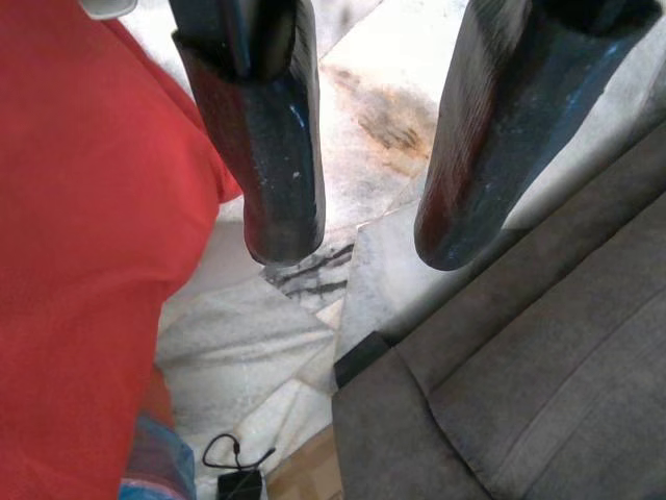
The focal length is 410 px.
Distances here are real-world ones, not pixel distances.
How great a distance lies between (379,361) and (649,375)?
1.376 feet

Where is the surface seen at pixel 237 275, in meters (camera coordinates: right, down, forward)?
(-0.169, 0.037, 0.706)

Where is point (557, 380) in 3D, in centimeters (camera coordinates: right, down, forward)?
(29.7, 17.1, 54.9)

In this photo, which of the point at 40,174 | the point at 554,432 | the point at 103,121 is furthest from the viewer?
the point at 554,432

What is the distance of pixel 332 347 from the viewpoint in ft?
2.830

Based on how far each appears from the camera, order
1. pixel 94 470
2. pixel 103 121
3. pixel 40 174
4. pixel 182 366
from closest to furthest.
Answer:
pixel 94 470 < pixel 40 174 < pixel 103 121 < pixel 182 366

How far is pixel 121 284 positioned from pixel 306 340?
51.9 centimetres

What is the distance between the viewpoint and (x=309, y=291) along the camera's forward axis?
2.535 feet

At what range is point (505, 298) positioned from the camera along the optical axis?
0.706 metres

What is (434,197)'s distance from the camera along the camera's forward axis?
0.290 ft

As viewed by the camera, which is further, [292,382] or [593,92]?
[292,382]

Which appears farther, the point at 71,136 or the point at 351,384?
the point at 351,384

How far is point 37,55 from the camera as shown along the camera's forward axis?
1.177ft

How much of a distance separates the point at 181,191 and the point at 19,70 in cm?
17.3

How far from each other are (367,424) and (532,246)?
1.422 feet

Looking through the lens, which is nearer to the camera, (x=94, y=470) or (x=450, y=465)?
(x=94, y=470)

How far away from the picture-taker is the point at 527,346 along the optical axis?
0.600 meters

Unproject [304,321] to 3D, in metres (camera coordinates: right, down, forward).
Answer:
(-0.063, 0.132, 0.805)

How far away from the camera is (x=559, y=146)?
0.059 meters

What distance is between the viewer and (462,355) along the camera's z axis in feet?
2.265

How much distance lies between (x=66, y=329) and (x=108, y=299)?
0.049m

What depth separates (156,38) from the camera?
0.502 meters

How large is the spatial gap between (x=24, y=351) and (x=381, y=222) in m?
0.575
